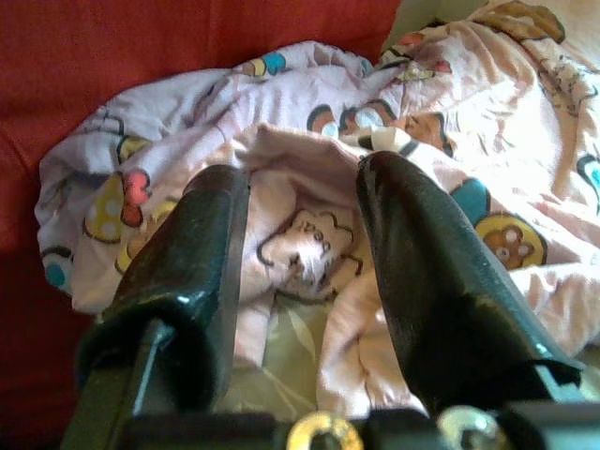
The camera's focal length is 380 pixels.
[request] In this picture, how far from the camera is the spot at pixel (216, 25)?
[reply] 412 mm
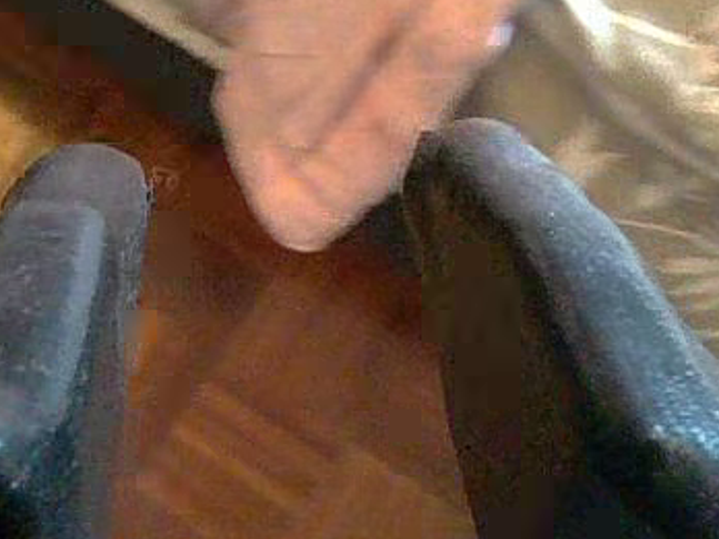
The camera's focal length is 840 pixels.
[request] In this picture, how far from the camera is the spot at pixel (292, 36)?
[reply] 386 mm
